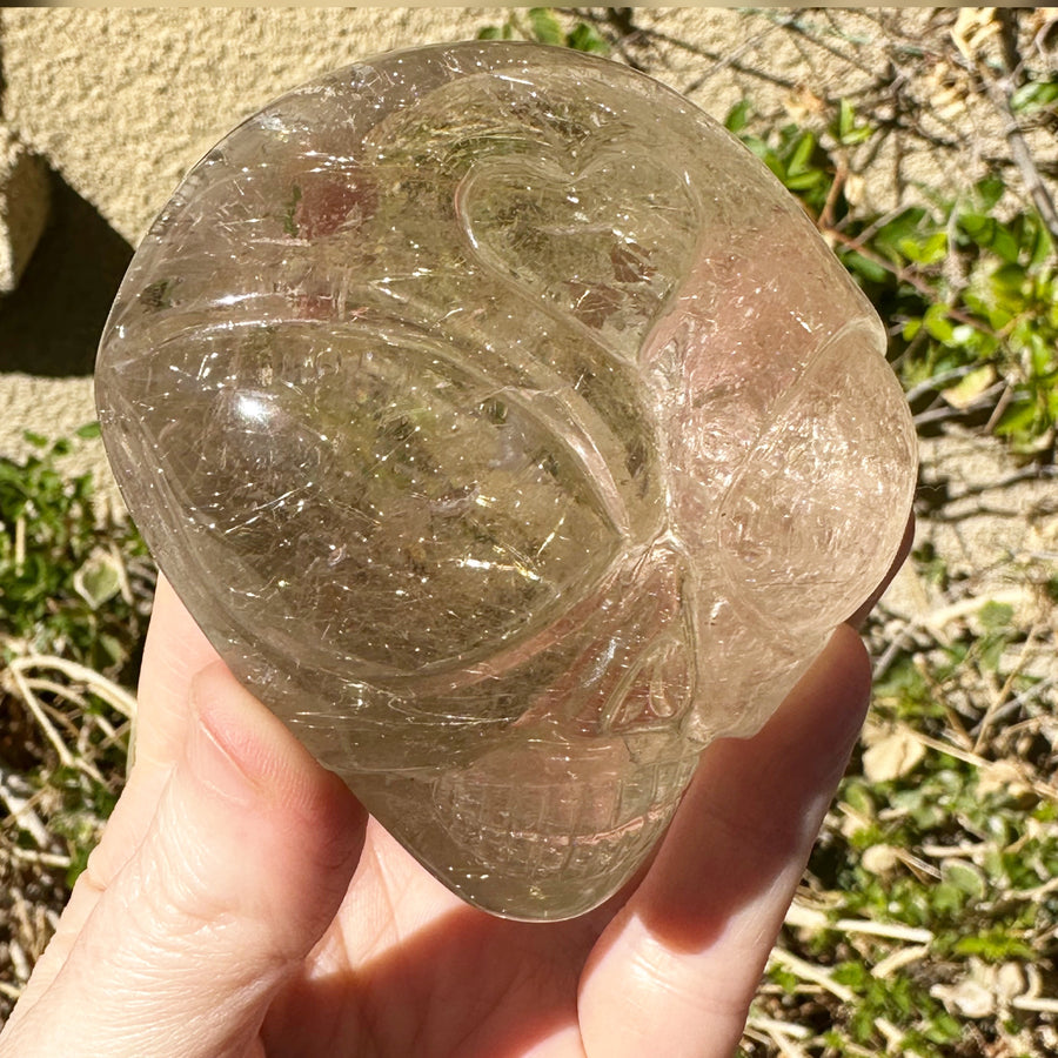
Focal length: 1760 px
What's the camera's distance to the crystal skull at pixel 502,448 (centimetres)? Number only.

17.5

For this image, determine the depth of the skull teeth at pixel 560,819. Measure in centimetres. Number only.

18.9

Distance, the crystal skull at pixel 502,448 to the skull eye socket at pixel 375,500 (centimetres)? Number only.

1.4

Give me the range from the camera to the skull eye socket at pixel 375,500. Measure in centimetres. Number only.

17.2

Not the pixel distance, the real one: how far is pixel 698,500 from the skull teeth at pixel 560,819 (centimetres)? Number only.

3.8

